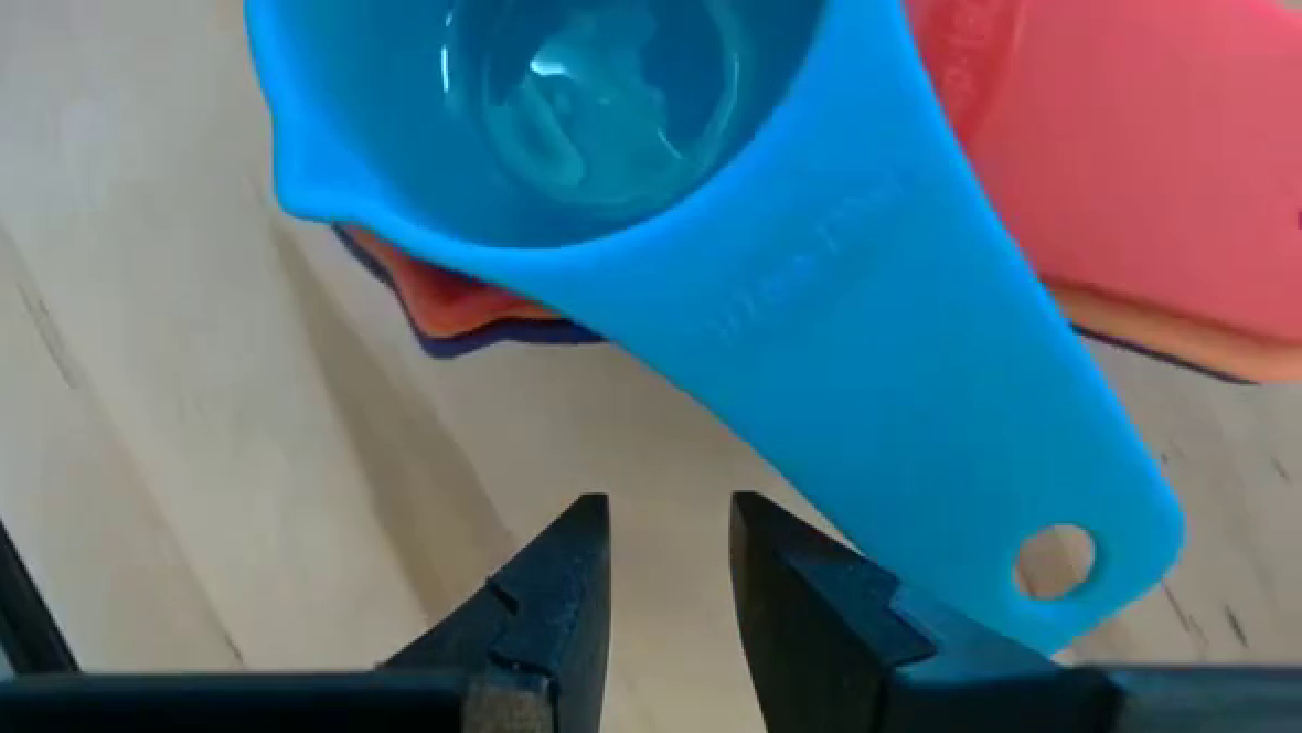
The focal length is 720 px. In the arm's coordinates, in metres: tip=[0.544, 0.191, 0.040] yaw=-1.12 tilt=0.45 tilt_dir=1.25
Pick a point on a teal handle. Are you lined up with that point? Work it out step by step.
Teal handle: at (930, 418)
Where the gripper would land: (721, 483)
Offset right in the image ≈ 0.033 m
Offset up in the image ≈ 0.018 m
Image right, in the arm's axes = (cos(yaw), sin(yaw)) = (cos(-1.12), sin(-1.12)) = (0.436, -0.900)
Image up, in the arm's axes = (-sin(yaw), cos(yaw)) = (0.900, 0.436)
Move = offset right × image right + offset up × image up = 0.033 × (0.436, -0.900) + 0.018 × (0.900, 0.436) = (0.031, -0.022) m
Goal = tip + move = (0.544, 0.191) + (0.031, -0.022) = (0.575, 0.169) m
Distance to move = √(0.031² + (-0.022)²) = 0.038 m
Lined up (within 0.02 m)? 0.038 ≥ 0.02, so no
